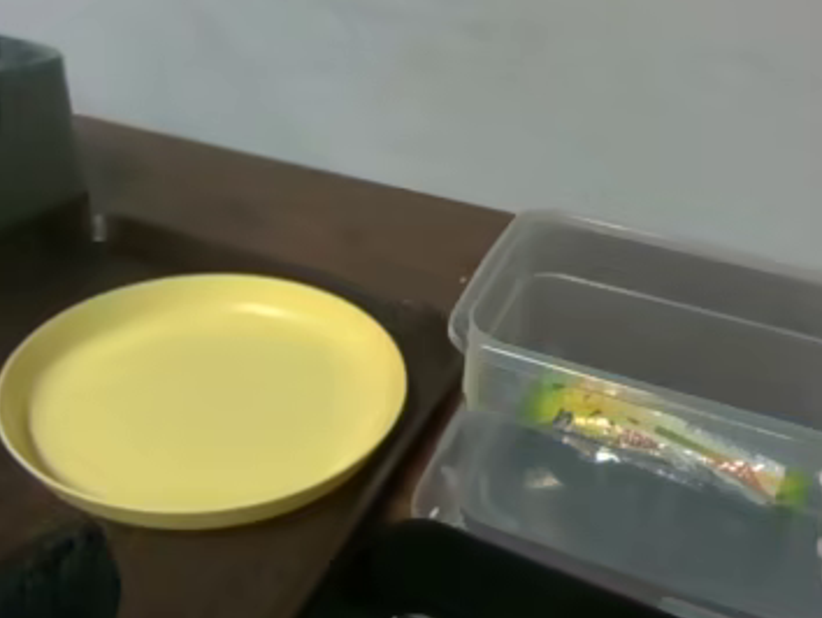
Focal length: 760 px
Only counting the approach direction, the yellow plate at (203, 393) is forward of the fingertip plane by 25.0cm.
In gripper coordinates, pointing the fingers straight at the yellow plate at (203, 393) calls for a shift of 13.5cm left and 12.4cm down.
